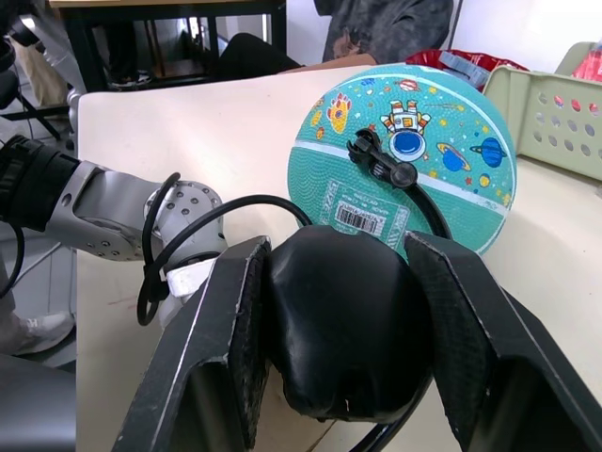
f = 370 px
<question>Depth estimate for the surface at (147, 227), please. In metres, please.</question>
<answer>0.245 metres.</answer>
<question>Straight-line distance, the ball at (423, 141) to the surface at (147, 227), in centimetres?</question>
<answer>18.7 centimetres.</answer>
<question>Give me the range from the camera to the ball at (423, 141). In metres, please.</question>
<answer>0.221 metres.</answer>
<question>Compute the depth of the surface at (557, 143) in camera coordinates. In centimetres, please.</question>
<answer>44.1 centimetres.</answer>
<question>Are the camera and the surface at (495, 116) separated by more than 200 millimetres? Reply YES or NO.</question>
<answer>YES.</answer>
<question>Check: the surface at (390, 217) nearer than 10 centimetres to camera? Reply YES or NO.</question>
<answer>NO.</answer>
